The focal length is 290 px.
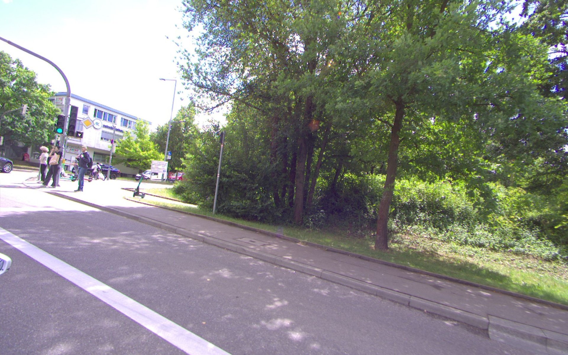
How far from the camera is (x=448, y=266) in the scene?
7.30 metres

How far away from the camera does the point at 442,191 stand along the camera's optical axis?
12.5 meters

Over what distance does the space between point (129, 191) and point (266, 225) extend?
13.1 metres

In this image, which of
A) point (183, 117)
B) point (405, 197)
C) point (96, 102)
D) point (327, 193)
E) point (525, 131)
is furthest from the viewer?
point (96, 102)

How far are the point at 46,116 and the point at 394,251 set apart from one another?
41.9 meters

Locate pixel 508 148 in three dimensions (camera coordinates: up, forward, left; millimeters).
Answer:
(1895, 15797, -12070)

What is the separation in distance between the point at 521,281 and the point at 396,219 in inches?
218

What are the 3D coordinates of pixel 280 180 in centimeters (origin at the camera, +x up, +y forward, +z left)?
(21, 1266, 23)

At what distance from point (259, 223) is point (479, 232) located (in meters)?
7.94

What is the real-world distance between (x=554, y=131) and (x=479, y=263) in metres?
4.78

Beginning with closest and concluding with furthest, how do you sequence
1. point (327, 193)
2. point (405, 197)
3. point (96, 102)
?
1. point (405, 197)
2. point (327, 193)
3. point (96, 102)

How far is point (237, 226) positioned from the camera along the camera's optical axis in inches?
347

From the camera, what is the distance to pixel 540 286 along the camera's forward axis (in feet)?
21.3

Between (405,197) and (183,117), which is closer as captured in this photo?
(405,197)

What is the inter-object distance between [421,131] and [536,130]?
365cm

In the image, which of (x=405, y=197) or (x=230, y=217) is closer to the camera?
(x=230, y=217)

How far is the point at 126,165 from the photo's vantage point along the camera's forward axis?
51.9m

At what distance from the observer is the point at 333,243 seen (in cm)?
814

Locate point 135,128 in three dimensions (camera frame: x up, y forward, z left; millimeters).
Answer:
(9554, 50753, 26095)

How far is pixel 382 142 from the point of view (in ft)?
34.9

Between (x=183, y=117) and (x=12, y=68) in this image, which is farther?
(x=12, y=68)

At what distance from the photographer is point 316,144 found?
36.2 feet

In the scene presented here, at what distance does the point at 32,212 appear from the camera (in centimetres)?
739
